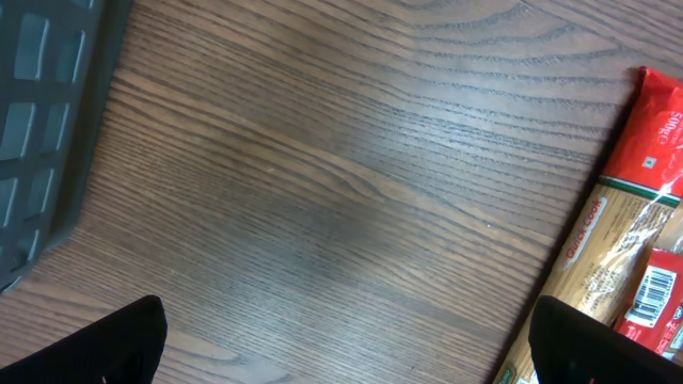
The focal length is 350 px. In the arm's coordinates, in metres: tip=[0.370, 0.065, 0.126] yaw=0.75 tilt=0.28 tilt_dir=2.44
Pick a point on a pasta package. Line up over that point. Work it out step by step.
Pasta package: pixel (636, 193)
Going straight down, the gripper lands at: (348, 208)
Gap right in the picture ~ 0.162 m
Gap up in the picture ~ 0.017 m
Picture right, in the arm's axes = (cos(yaw), sin(yaw)) = (cos(0.75), sin(0.75)) = (0.732, 0.682)
Picture up, in the arm's axes = (-sin(yaw), cos(yaw)) = (-0.682, 0.732)
Move = gap right * picture right + gap up * picture up = 0.162 * (0.732, 0.682) + 0.017 * (-0.682, 0.732) = (0.107, 0.123) m
Target = tip + move = (0.370, 0.065) + (0.107, 0.123) = (0.477, 0.188) m
Distance to move = sqrt(0.107**2 + 0.123**2) = 0.163 m
Lined up before moving (within 0.02 m)? 0.163 >= 0.02, so no
